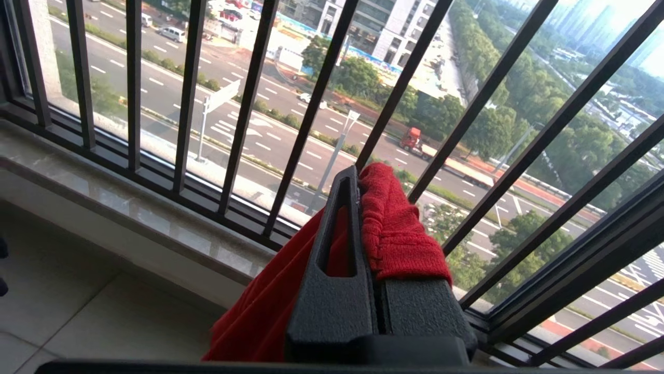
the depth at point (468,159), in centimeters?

Roughly 64.0 centimeters

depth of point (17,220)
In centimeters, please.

Roughly 99.4 centimeters

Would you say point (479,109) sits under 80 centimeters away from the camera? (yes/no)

Yes

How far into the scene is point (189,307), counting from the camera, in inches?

Roughly 39.0 inches

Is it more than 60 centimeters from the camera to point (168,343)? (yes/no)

Yes

